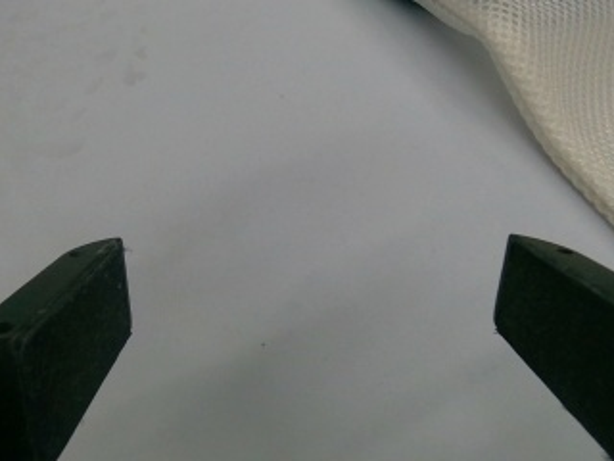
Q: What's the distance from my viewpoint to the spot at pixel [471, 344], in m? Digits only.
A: 0.141
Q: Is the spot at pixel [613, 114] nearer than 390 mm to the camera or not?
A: Yes
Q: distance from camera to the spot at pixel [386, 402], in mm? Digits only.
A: 132
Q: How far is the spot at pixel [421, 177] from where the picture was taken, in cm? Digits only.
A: 17.7
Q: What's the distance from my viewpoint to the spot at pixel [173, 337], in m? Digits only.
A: 0.144
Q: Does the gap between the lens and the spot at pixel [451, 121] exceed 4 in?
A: Yes
